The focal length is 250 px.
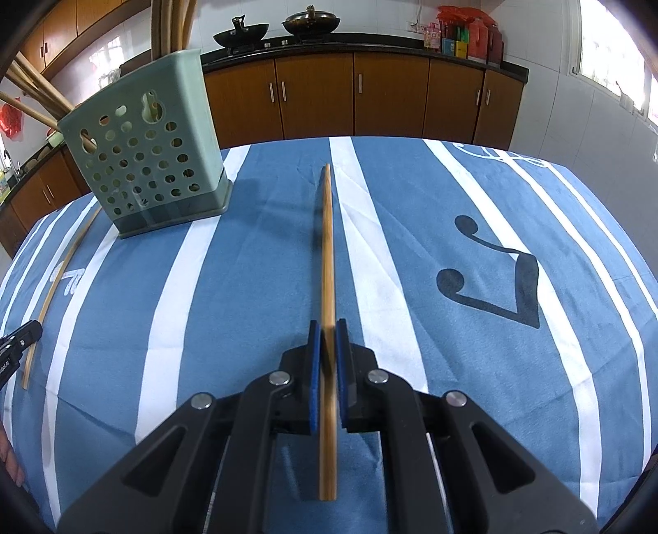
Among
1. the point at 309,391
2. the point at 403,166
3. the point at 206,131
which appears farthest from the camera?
the point at 403,166

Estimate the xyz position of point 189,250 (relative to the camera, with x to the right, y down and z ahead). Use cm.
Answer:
(-10.8, -1.4, 17.6)

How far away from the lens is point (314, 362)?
0.09 m

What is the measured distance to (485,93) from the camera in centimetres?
101.9

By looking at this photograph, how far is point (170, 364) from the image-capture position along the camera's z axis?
117mm

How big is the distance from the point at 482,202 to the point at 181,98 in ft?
0.89

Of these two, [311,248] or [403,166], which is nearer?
[311,248]

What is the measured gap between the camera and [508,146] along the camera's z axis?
4.256 feet

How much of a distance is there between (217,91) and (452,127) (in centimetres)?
132.4

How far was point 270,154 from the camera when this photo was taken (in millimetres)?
272

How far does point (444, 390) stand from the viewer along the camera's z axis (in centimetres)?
10.6

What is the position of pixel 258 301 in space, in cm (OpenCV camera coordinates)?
(-4.1, 2.0, 14.5)

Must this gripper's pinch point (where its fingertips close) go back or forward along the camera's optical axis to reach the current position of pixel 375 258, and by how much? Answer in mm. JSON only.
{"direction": "forward", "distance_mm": 35}

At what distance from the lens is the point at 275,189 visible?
0.22m

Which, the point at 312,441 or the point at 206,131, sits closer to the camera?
the point at 312,441

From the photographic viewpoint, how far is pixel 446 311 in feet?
0.44

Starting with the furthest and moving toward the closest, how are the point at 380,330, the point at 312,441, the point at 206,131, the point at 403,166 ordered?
1. the point at 403,166
2. the point at 206,131
3. the point at 380,330
4. the point at 312,441

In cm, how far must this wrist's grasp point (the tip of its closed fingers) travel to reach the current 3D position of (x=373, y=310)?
2.9

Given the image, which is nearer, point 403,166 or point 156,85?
point 156,85

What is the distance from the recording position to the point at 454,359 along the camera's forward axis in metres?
0.12

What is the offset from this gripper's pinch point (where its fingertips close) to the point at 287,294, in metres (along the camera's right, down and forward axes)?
(-0.025, -0.021, 0.019)

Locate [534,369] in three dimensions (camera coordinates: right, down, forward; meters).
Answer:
(0.124, 0.061, 0.104)

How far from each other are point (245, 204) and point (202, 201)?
1.53 inches

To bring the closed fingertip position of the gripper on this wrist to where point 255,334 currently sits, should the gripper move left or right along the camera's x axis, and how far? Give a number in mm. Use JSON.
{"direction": "left", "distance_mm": 41}

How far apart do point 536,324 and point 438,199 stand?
0.14 m

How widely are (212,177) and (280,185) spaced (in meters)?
0.07

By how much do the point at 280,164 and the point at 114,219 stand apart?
0.614ft
